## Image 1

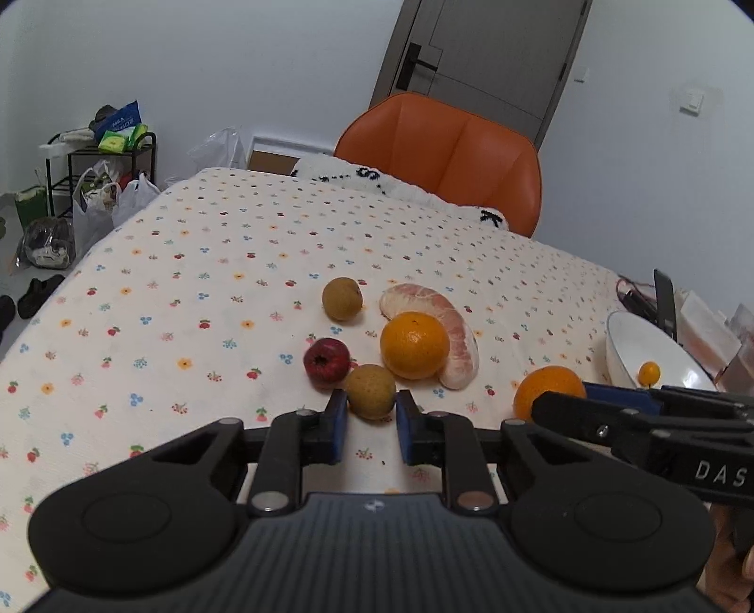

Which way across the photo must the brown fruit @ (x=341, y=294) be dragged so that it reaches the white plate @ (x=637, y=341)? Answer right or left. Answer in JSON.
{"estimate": "right"}
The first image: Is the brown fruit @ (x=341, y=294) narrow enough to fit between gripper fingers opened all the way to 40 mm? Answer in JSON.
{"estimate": true}
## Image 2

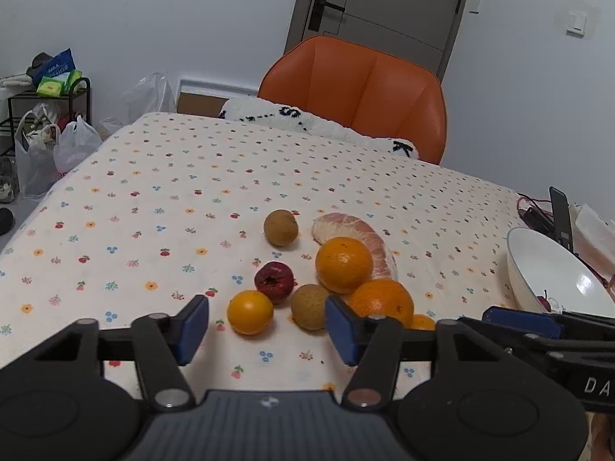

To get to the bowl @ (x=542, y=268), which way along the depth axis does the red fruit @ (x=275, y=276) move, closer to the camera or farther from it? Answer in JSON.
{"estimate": "farther"}
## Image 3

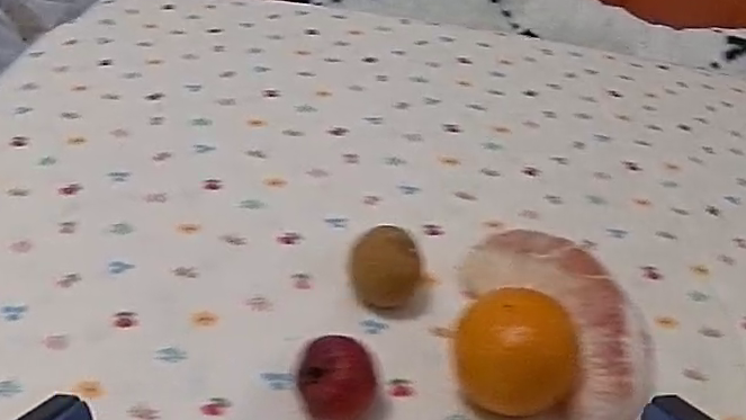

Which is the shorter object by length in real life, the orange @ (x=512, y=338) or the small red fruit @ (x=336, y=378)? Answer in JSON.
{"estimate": "small red fruit"}
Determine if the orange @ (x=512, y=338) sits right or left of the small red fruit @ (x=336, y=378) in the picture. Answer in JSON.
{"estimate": "right"}
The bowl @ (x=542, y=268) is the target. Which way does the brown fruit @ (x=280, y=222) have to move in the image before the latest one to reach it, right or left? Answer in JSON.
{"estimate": "right"}
